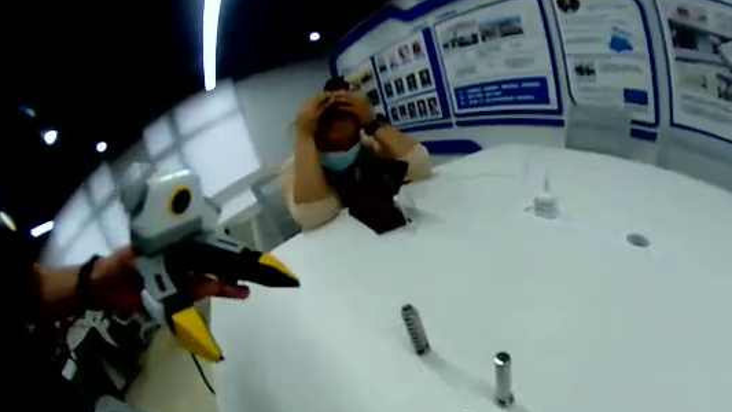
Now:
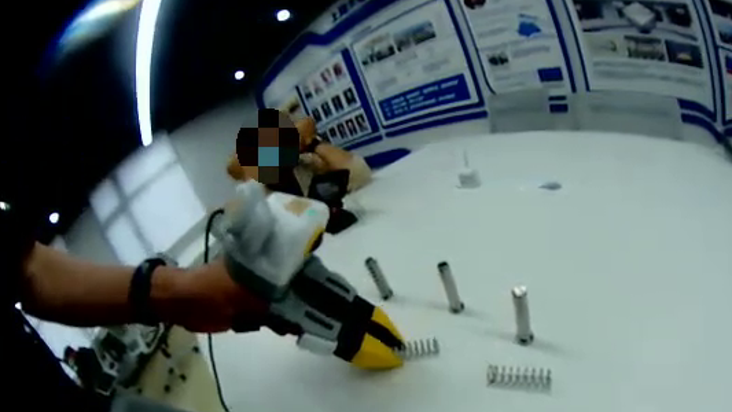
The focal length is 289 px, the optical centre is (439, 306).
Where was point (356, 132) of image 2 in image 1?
[426, 114]
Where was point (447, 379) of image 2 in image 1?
out of view
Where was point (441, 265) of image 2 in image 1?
[501, 358]
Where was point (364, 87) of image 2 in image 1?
[441, 70]
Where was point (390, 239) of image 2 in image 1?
[441, 264]
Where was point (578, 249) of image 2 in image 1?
[661, 348]
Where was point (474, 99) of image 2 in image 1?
[553, 105]
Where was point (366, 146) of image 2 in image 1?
[434, 130]
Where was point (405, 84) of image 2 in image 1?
[485, 75]
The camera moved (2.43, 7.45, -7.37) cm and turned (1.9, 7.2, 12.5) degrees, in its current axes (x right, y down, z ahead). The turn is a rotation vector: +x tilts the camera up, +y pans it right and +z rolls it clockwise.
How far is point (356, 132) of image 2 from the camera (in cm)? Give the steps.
Match in image 1: (426, 114)
Lens distortion: too large to triangulate
Depth by eye ≈ 273.2 cm
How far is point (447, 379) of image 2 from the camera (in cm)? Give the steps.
Match in image 1: out of view, so can't triangulate
Depth by eye ≈ 24.4 cm
